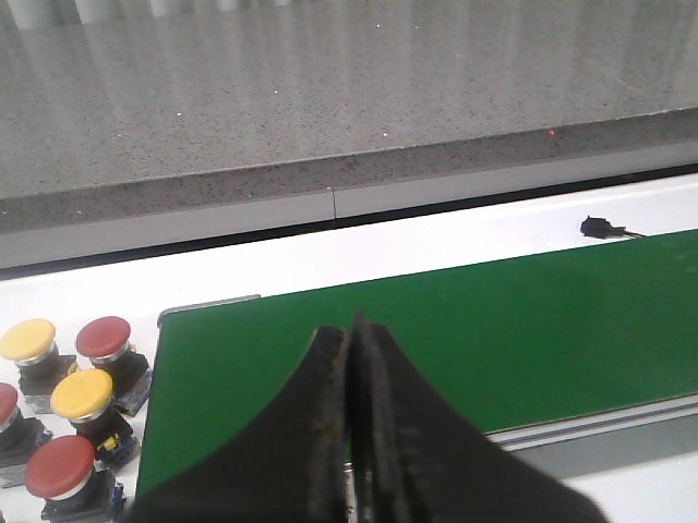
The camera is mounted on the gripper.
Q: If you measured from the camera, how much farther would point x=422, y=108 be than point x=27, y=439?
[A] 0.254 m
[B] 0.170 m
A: A
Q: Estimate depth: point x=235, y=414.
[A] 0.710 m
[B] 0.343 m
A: B
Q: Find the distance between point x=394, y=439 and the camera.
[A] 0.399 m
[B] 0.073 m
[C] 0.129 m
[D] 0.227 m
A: B
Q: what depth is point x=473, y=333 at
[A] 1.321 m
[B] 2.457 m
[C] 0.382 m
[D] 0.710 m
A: C
